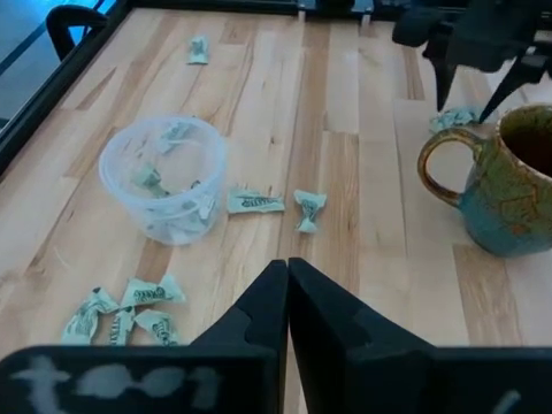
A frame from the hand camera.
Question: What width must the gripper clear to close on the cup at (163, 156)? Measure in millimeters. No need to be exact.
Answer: The cup at (163, 156): about 98 mm.

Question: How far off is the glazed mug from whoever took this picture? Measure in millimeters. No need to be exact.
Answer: 262 mm from the camera.

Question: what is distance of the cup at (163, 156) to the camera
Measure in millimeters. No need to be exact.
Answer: Around 368 mm.

